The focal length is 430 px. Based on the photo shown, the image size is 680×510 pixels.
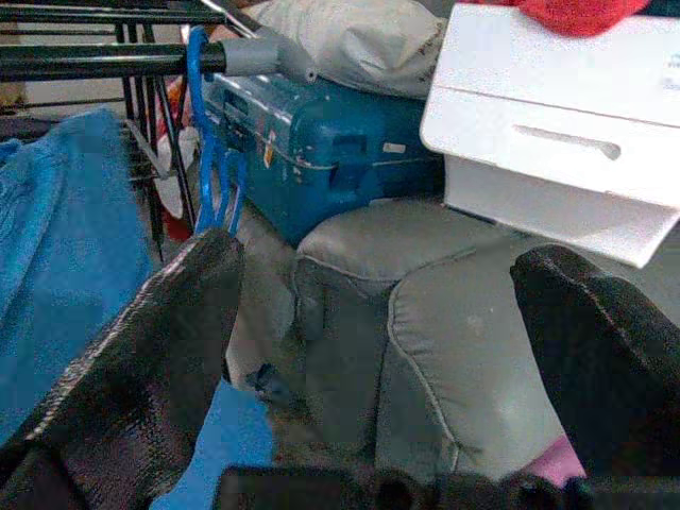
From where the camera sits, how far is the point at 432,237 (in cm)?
59.0

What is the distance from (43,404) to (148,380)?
0.51 inches

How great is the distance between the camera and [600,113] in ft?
1.62

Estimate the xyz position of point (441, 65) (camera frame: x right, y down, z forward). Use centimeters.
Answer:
(13.5, -24.2, 56.6)

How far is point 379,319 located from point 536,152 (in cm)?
28.5

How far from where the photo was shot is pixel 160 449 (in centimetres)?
6.7

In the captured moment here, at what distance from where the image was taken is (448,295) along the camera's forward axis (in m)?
0.48

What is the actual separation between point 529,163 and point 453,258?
0.498ft

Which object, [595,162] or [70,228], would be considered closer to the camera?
[70,228]

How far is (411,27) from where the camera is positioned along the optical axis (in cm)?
67.0

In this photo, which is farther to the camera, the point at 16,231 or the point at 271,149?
the point at 271,149

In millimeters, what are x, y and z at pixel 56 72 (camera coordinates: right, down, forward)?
(-156, -96, 233)

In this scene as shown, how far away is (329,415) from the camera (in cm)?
75.0

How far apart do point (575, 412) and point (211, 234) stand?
8.1 cm

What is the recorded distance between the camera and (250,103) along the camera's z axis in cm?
75.3

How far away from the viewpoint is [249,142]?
782mm

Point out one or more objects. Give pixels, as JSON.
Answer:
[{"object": "bare hanger", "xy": [207, 159]}]
